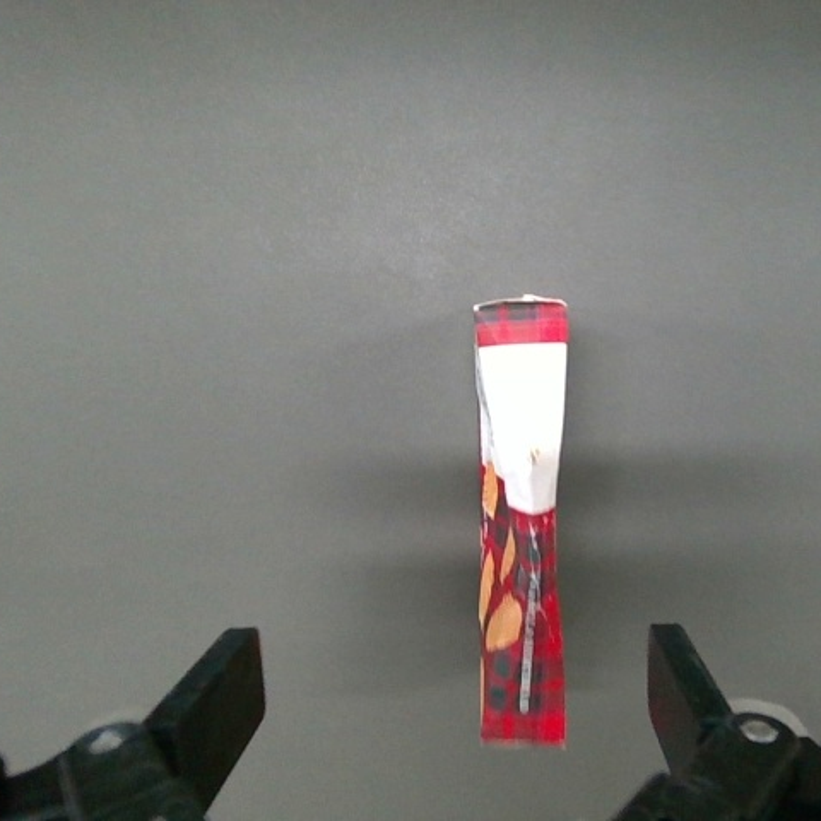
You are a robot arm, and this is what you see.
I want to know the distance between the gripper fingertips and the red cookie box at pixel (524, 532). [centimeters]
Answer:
14.0
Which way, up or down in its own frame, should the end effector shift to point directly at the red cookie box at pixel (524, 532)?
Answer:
down
